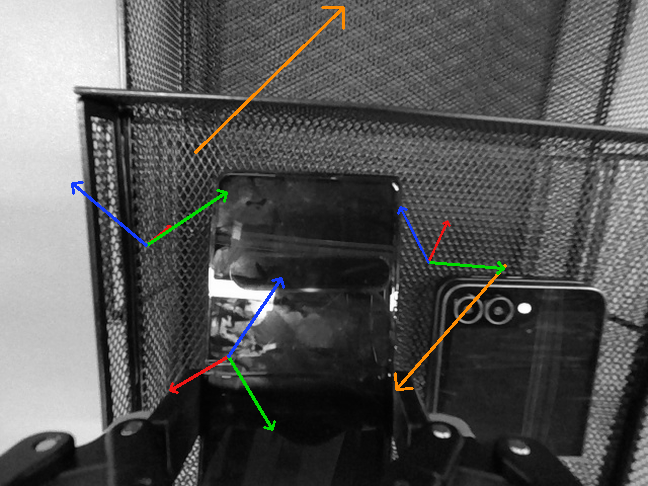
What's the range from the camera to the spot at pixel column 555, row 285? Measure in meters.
0.167
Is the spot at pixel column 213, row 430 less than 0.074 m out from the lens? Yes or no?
no
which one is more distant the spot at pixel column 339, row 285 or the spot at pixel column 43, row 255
spot at pixel column 43, row 255
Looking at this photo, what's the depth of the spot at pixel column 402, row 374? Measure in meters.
0.145
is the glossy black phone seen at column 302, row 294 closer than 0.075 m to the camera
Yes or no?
no
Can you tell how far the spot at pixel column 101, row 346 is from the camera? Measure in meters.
0.153
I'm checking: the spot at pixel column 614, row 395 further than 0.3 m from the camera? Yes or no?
no
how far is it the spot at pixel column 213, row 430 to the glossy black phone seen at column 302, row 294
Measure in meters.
0.059
